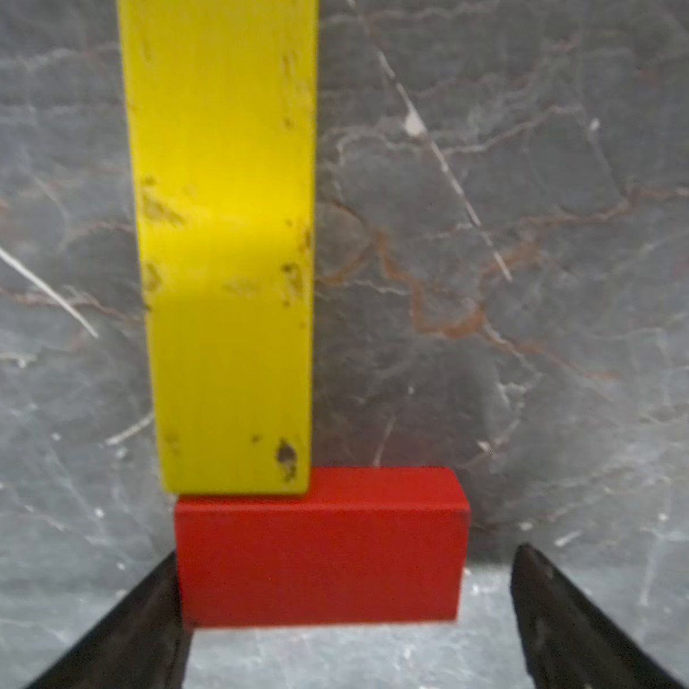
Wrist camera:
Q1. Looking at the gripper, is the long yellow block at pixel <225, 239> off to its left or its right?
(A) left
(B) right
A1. (A)

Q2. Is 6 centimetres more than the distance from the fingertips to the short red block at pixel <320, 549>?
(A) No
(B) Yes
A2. (B)

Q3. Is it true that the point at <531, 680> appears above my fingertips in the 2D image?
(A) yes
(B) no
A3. (B)

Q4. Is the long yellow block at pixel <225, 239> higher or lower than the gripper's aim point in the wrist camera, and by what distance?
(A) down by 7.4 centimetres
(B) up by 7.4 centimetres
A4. (B)

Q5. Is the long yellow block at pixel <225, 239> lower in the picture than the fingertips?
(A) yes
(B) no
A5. (B)

